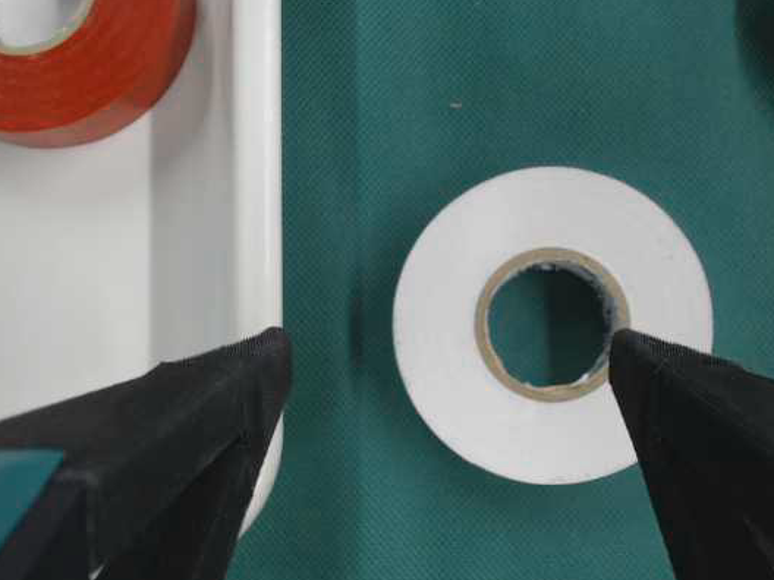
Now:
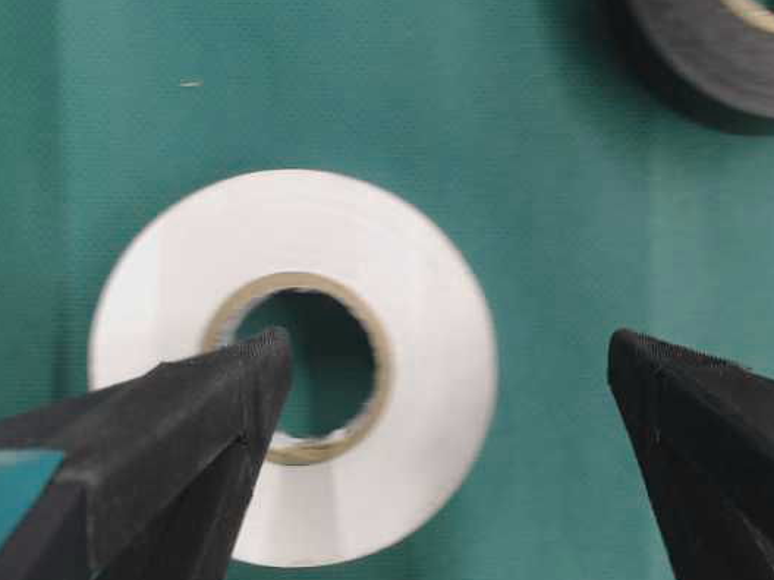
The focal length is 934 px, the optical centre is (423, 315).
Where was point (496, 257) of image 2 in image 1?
[705, 237]
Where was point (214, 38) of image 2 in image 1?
[474, 69]
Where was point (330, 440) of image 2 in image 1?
[579, 382]
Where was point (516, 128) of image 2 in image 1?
[719, 132]
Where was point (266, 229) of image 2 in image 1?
[528, 214]
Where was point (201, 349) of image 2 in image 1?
[478, 309]
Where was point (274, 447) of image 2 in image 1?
[536, 386]
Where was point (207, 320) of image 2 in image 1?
[483, 286]
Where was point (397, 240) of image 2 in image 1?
[632, 222]
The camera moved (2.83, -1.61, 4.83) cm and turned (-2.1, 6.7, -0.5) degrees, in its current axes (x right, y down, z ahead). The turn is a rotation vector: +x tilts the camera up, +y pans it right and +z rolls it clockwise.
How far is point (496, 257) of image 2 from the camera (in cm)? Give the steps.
In image 1: (705, 237)
Lens distortion: small
Corrected for the turn = (705, 237) rotated by (2.1, -6.7, 0.5) degrees = (591, 207)
Disparity in x = 591 − 496 = 95 px
Pixels from centre = 591 − 423 = 168 px
Depth = (focal length × move right − pixels from centre × move ahead) ÷ disparity = (934 × 2.83 − 168 × 4.83) ÷ 95 = (2643.22 − 811.44) ÷ 95 = 1831.78 ÷ 95 = 19.3 cm
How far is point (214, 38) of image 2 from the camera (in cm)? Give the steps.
In image 1: (474, 69)
Lens distortion: small
Corrected for the turn = (474, 69) rotated by (2.1, -6.7, 0.5) degrees = (367, 32)
Disparity in x = 367 − 214 = 153 px
Pixels from centre = 367 − 423 = -56 px
Depth = (focal length × move right − pixels from centre × move ahead) ÷ disparity = (934 × 2.83 − (-56) × 4.83) ÷ 153 = (2643.22 − (-270.48)) ÷ 153 = 2913.7 ÷ 153 = 19.0 cm
